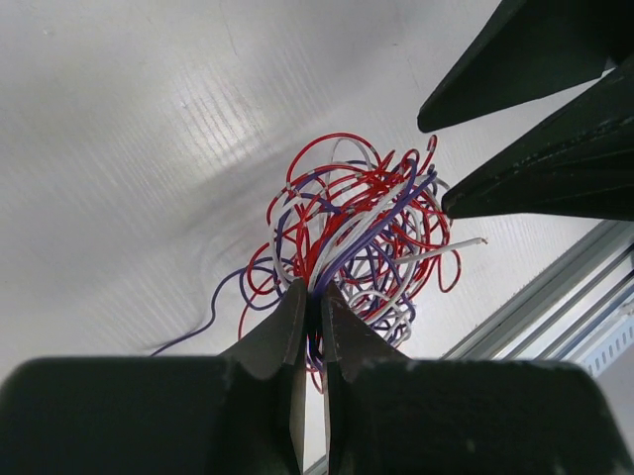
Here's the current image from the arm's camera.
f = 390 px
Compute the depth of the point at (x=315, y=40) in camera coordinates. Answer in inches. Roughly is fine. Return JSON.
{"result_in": 8}
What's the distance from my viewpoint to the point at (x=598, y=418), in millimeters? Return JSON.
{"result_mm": 30}
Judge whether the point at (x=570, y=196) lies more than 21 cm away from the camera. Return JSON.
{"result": false}
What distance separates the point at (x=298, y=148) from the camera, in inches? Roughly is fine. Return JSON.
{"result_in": 9}
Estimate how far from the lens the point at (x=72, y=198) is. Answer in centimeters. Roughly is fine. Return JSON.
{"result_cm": 19}
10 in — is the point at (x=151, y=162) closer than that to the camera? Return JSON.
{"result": true}
